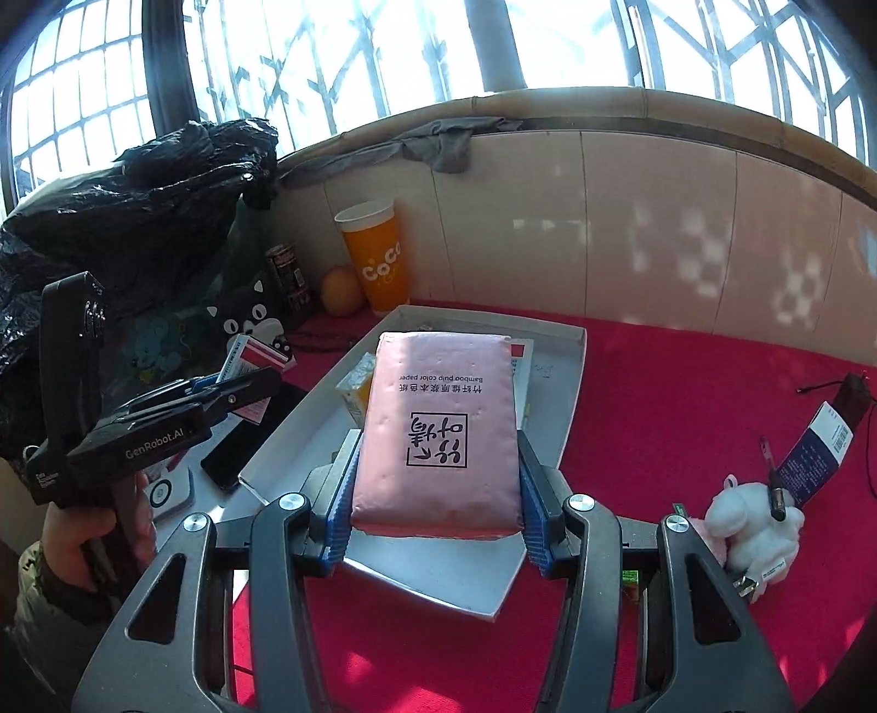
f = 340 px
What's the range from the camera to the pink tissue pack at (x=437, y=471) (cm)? 9.4
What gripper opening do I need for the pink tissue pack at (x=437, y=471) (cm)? 4.8
